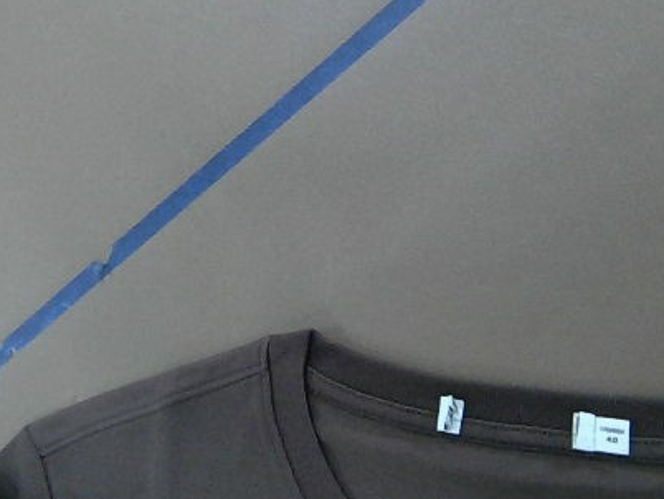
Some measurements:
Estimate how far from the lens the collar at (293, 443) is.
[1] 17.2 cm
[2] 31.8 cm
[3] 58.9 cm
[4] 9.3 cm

2

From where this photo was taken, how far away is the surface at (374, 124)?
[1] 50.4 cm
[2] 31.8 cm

2

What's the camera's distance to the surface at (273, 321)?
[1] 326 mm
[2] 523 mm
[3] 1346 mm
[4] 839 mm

1

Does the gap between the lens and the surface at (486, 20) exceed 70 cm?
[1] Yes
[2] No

2

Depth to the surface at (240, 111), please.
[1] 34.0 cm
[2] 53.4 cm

1

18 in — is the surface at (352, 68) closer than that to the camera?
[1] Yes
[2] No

1

